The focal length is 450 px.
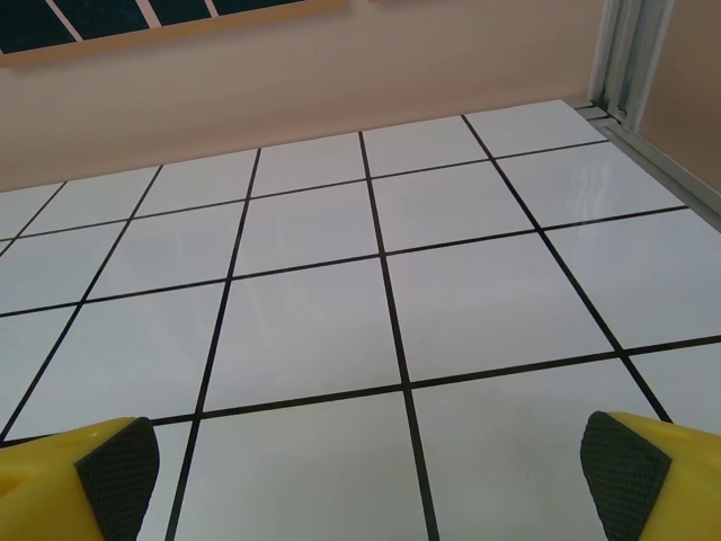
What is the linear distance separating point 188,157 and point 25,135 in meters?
0.16

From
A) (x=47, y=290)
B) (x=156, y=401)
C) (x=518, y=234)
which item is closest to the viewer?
(x=156, y=401)

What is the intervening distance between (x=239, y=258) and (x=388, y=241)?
10.1 cm

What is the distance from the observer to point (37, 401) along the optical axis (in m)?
0.23

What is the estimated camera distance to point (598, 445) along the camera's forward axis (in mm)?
87

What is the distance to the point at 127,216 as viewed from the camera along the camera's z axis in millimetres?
371

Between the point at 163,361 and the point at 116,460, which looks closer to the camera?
the point at 116,460

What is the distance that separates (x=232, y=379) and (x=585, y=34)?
454mm

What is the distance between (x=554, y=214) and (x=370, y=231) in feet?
0.40

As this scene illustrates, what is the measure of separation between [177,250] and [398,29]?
28.8cm

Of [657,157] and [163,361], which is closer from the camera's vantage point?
[163,361]

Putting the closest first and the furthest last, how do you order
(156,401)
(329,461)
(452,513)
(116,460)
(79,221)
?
(116,460)
(452,513)
(329,461)
(156,401)
(79,221)

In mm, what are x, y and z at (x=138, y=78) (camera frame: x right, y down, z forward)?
(-214, -190, 425)

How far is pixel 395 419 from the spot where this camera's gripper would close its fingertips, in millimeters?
106

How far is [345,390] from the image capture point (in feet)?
0.69

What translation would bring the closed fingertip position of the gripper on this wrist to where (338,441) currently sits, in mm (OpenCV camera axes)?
(-11, 37, 98)

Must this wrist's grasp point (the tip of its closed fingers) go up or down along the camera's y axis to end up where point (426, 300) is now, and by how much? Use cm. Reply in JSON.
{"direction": "up", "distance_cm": 2.1}

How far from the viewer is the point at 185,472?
0.622 feet

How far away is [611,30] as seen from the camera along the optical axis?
423 mm

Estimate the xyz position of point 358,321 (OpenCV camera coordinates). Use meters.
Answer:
(-0.001, 0.025, 0.243)

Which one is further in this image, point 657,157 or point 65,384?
point 657,157

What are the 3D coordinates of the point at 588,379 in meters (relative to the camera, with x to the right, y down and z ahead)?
(0.102, 0.046, 0.196)

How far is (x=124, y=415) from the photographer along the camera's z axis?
0.711ft

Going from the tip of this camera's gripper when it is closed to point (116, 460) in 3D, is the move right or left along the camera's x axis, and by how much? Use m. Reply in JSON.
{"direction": "left", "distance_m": 0.046}

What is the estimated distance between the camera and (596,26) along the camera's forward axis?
42.7 centimetres

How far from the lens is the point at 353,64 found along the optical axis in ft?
1.42

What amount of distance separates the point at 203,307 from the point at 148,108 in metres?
0.28
